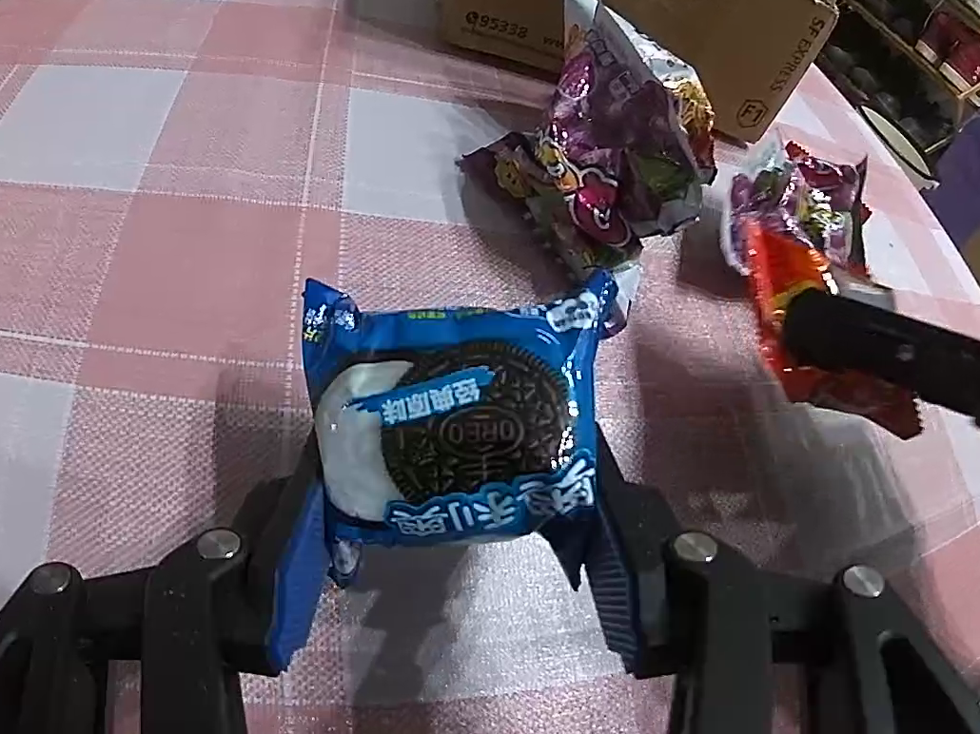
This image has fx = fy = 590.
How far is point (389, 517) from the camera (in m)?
0.095
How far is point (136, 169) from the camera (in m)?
0.182
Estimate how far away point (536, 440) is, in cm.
9.3
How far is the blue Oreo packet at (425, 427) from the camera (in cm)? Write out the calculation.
Actual size ≈ 4.9 cm
Endpoints: (316, 431), (594, 421)
Size in pixels = √((594 − 316)² + (431 − 421)²) = 278 px
Distance from the camera = focal length × actual size / size in pixels = 590 × 4.9 / 278 = 10.4 cm
